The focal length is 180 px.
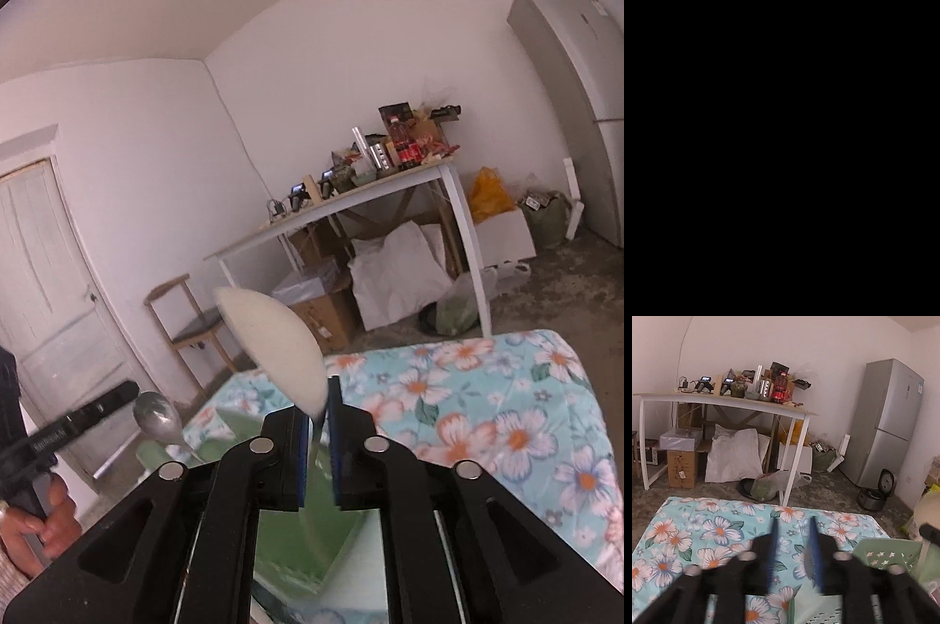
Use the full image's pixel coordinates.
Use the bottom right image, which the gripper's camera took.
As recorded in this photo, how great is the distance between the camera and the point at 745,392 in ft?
3.758

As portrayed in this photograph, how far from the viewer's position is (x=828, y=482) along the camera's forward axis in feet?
6.386

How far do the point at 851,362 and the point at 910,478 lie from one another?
1677 mm

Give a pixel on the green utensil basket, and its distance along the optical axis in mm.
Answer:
(889, 558), 159 mm

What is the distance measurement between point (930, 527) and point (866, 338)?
8.788 feet

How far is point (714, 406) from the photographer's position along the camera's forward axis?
5.706 feet

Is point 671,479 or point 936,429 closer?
point 671,479

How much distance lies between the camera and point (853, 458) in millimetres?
2093

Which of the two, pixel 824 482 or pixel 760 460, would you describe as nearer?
pixel 760 460

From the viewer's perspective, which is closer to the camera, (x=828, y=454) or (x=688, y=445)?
(x=688, y=445)

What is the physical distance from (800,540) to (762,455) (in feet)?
4.368

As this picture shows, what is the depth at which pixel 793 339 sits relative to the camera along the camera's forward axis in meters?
1.757

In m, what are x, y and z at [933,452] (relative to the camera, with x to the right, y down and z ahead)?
(1.675, -0.227, 1.488)

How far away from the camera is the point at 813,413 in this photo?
92.2 cm

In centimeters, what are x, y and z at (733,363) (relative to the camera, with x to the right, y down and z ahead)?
(-64.8, -131.3, 181.1)

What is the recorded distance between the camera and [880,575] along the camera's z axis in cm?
5.8

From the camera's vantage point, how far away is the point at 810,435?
215.2cm

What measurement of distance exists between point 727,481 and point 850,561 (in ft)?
4.926

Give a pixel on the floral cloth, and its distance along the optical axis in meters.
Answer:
(699,540), 0.255 meters
